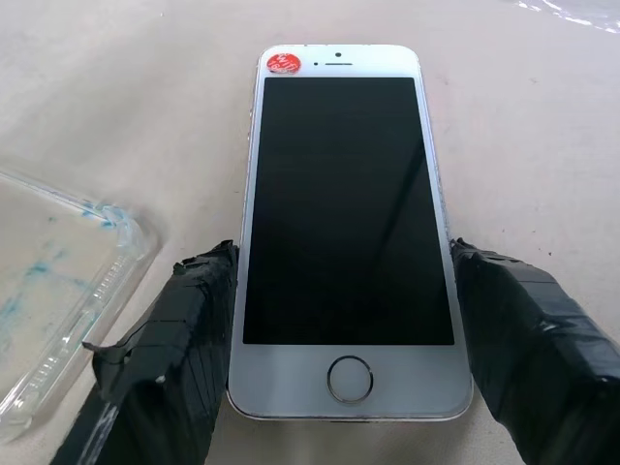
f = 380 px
the camera and the white smartphone at column 344, row 214 less than 20 centimeters apart?
Yes.
Could you estimate how far pixel column 90, row 213 is from the camera? (in centimeters) Roughly is fine.
11 centimeters.
